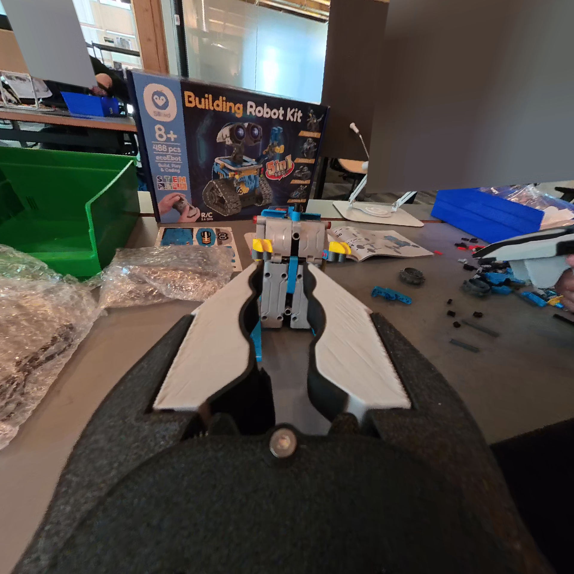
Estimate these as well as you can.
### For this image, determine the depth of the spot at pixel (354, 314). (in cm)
around 9.4 centimeters

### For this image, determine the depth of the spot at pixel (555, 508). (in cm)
around 14.8 centimeters

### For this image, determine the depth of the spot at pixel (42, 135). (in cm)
around 133.9 centimeters

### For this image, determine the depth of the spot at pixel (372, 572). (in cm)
around 3.7 centimeters

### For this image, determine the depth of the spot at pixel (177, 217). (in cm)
around 46.9 centimeters

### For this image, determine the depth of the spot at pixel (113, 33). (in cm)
around 342.4 centimeters

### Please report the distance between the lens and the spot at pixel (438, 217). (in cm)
around 72.3 centimeters

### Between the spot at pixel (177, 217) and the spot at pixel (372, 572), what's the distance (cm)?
around 52.0 centimeters

